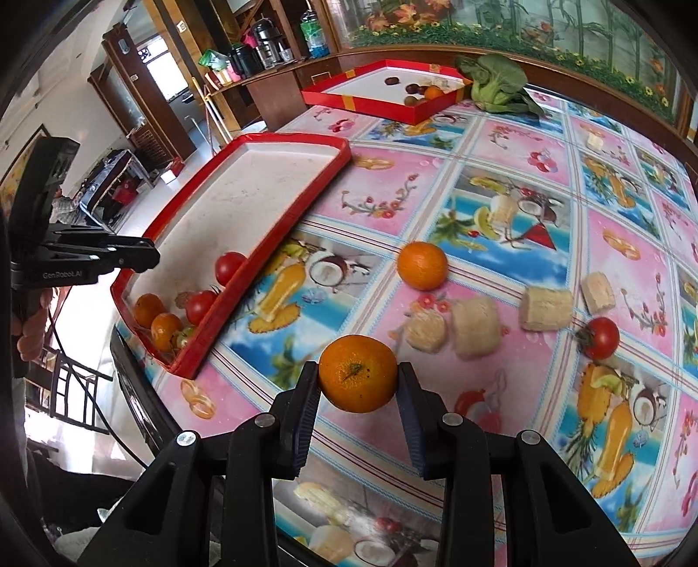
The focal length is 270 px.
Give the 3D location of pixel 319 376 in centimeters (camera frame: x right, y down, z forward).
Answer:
(-1.5, 3.2, 11.0)

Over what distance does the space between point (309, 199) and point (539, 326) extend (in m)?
0.222

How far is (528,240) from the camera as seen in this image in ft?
0.617

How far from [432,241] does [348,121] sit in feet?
0.923

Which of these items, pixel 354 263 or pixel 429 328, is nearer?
pixel 429 328

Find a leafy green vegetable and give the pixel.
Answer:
(493, 84)

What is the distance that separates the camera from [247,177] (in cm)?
31.0

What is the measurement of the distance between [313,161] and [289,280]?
17.2 centimetres

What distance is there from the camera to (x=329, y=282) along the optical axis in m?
0.210

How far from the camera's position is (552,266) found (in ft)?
0.565

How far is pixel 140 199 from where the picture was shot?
2515 millimetres

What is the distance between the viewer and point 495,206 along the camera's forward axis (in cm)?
21.1

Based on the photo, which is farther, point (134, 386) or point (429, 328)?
point (134, 386)

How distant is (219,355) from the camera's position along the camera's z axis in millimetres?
200

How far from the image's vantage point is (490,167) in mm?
238

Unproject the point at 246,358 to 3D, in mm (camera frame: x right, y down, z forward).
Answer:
(-85, 45, 193)

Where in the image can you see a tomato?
(602, 336)

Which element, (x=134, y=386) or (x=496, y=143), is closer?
(x=134, y=386)

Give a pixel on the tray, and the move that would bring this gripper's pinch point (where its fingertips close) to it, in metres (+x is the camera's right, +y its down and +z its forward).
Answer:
[244, 196], offset (-0.136, -0.163, 0.160)

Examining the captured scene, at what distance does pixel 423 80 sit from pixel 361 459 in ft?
1.863
